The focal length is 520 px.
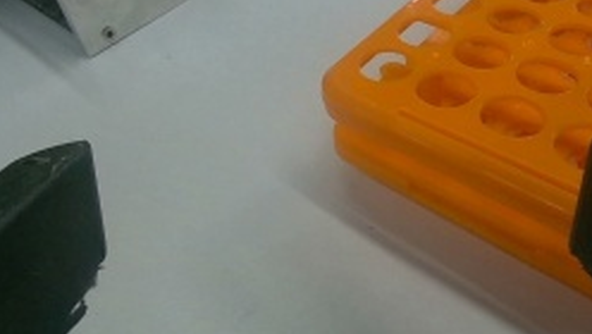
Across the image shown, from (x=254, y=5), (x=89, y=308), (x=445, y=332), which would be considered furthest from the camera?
(x=254, y=5)

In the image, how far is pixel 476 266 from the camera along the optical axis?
17.5 centimetres

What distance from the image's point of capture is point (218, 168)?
0.22 meters

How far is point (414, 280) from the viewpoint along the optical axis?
0.17m

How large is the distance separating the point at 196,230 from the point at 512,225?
113 mm

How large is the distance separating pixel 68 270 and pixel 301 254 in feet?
0.38

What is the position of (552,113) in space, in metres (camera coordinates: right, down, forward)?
(0.074, -0.015, 0.149)

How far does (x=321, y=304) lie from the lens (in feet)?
0.57

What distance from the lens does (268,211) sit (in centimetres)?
20.2

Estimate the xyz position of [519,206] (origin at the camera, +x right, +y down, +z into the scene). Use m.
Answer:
(0.061, 0.011, 0.142)

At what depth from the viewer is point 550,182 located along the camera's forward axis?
135 mm

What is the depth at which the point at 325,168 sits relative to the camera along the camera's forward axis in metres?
0.21

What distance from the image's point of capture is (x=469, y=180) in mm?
151

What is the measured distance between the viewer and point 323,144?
0.731 ft

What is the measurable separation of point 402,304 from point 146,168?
12.4cm

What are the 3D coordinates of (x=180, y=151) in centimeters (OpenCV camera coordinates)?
(-5.1, -0.7, 23.2)

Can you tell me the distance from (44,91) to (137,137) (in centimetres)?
7.5

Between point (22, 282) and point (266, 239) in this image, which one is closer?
point (22, 282)

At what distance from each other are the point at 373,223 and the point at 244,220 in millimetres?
49

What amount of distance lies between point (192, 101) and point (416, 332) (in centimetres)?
15.3

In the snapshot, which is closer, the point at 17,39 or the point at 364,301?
the point at 364,301

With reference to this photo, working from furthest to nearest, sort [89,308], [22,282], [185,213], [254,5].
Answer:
[254,5] → [185,213] → [89,308] → [22,282]

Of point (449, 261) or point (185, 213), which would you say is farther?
point (185, 213)
